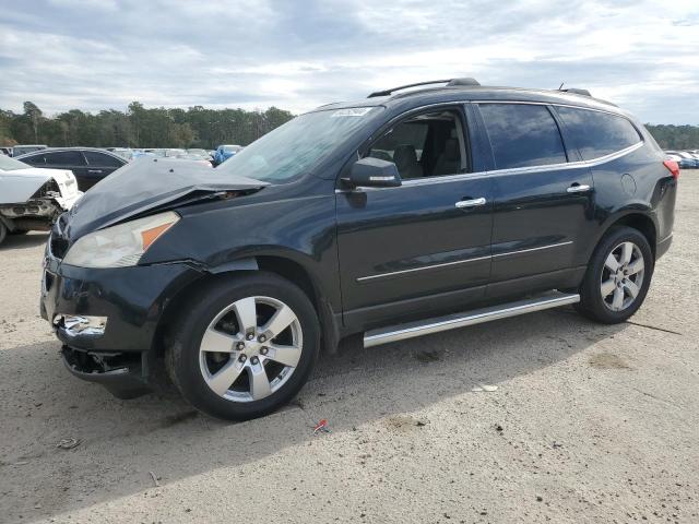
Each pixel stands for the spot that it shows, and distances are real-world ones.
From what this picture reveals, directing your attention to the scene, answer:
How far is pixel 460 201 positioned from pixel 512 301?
43.7 inches

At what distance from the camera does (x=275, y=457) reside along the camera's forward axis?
8.71 feet

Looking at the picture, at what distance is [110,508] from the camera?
2.30 meters

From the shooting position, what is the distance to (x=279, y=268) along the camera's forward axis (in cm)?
313

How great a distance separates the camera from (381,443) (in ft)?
9.07

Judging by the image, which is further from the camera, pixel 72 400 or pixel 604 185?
pixel 604 185

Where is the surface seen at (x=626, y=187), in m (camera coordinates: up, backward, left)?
(0.60, -4.29, -2.20)

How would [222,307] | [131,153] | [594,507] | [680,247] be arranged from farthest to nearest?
1. [131,153]
2. [680,247]
3. [222,307]
4. [594,507]

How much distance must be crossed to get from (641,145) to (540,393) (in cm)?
254

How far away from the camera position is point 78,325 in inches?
107

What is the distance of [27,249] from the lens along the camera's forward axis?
26.6ft

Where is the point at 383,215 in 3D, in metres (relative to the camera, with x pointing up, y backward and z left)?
(0.28, -3.25, -0.21)

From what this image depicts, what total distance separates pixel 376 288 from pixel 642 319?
2722mm

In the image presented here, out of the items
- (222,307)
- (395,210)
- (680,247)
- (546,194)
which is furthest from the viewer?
(680,247)

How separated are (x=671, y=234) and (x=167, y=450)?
4537 millimetres

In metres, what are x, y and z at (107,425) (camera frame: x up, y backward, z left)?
(-0.90, -2.96, 1.33)

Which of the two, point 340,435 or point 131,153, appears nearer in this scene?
point 340,435

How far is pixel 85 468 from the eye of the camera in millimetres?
2572

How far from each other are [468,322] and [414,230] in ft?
2.52

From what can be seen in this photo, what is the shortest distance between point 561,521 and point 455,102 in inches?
104

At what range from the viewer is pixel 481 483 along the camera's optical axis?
2.45 metres

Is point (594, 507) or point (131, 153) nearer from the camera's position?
point (594, 507)

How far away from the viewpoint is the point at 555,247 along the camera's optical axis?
13.1ft
